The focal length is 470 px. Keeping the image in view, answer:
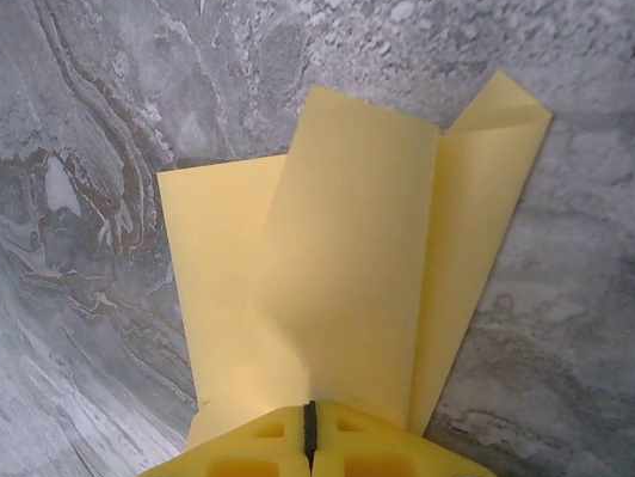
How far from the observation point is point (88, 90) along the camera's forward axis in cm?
12.1

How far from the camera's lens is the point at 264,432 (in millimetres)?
78

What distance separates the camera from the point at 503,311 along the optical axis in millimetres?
67

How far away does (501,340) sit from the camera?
68 millimetres

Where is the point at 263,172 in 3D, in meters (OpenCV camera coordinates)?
(-0.010, -0.012, 0.089)

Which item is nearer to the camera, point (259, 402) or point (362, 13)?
point (362, 13)

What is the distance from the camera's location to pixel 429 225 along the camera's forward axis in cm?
7.0

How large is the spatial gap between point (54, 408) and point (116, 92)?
0.144 m

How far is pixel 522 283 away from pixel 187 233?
0.072 m

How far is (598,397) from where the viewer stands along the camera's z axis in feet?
0.202

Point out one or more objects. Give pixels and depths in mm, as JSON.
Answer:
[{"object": "paper", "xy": [353, 276], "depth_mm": 79}]

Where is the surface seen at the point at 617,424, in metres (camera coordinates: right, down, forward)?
(0.039, 0.024, 0.061)

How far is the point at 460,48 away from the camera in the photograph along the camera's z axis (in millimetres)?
63

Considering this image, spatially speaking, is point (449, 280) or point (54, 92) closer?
point (449, 280)

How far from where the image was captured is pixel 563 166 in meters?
0.059

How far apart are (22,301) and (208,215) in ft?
0.430

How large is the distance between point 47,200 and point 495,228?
0.467 ft

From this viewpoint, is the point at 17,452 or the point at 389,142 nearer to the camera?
the point at 389,142
